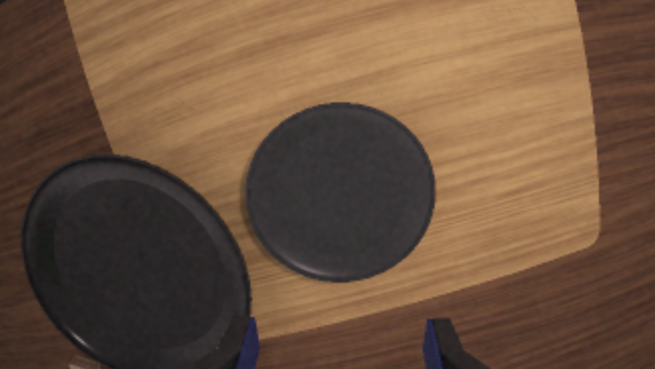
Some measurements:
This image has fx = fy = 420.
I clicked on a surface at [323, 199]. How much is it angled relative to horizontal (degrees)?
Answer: 0
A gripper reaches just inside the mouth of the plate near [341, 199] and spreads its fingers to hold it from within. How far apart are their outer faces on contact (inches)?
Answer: 5.0
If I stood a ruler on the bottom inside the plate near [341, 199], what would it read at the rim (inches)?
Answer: 0.3
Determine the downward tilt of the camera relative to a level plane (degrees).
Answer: 72
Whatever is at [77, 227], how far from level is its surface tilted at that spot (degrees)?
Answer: 0
